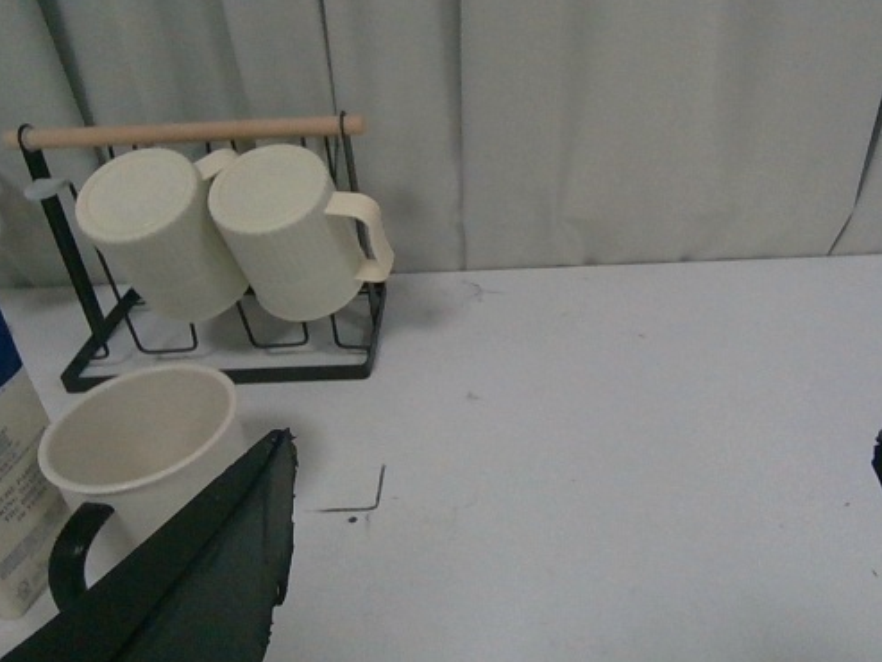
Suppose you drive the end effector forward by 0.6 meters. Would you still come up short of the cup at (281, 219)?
no

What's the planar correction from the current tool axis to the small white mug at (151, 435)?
0.211 meters to the left, then 0.217 meters down

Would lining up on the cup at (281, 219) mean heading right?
no

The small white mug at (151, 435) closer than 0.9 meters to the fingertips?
yes

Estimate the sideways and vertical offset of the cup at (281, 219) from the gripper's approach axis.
0.138 meters to the left, then 0.113 meters down

